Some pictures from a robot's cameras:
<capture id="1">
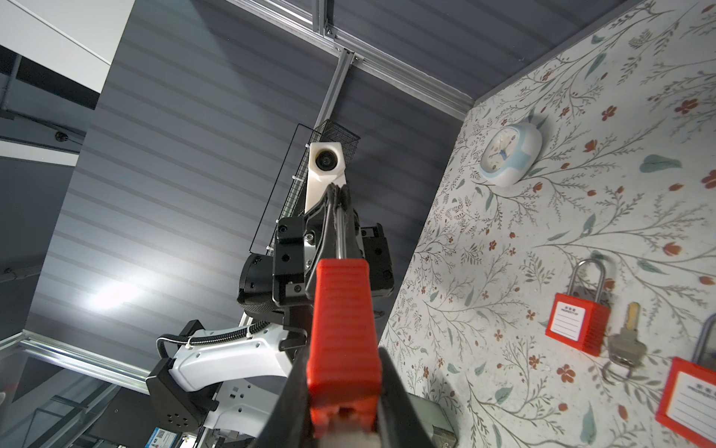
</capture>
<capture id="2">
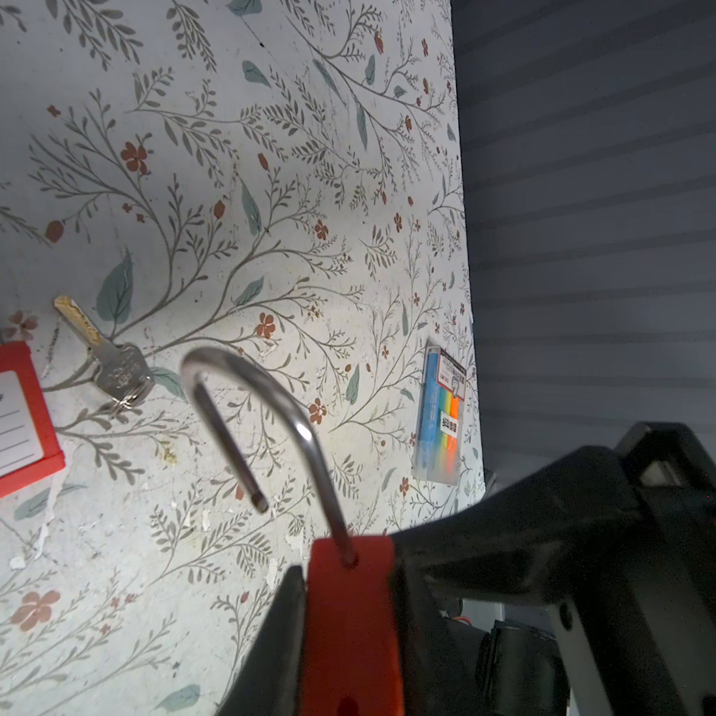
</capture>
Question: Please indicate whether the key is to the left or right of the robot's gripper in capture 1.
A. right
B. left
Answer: A. right

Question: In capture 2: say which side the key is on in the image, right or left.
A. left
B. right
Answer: A. left

